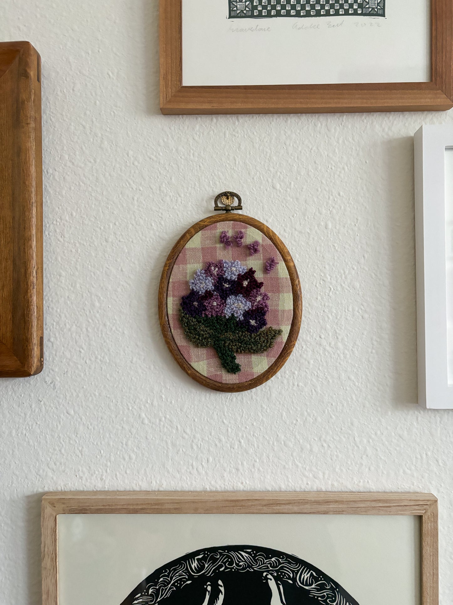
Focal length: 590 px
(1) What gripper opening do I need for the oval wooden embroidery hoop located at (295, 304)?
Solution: ~11.7 centimeters
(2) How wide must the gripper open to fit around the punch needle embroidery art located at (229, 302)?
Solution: ~11.3 centimeters
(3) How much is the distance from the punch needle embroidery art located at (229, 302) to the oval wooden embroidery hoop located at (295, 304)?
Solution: ~5.4 centimeters
